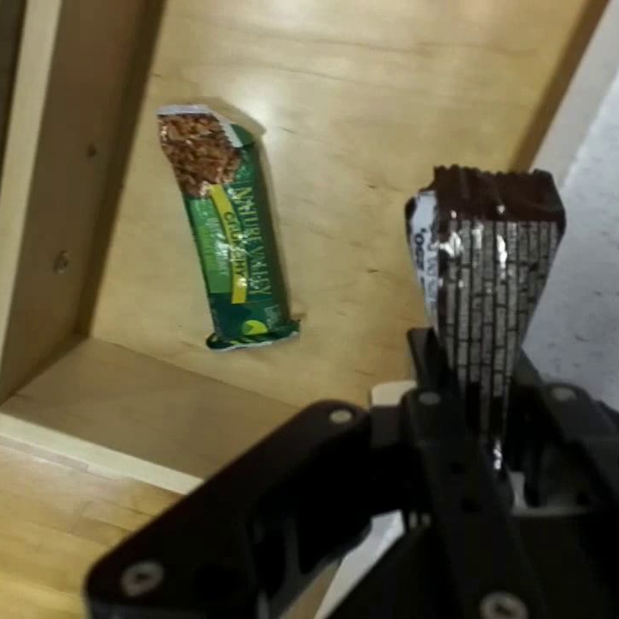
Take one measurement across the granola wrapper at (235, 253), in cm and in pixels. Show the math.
Real span ≈ 13.3 cm
Endpoints: (200, 104), (257, 345)
Span in the image = √((257 − 200)² + (345 − 104)²) = 248 px
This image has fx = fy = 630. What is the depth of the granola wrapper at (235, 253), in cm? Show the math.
Distance from the camera = focal length × real span ÷ span in the image = 630 × 13.3 ÷ 248 = 33.8 cm
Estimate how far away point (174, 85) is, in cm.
32.6
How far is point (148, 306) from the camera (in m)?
0.375
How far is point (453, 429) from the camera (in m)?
0.109
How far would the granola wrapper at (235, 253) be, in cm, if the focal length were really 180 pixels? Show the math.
Distance from the camera = focal length × real span ÷ span in the image = 180 × 13.3 ÷ 248 = 9.7 cm
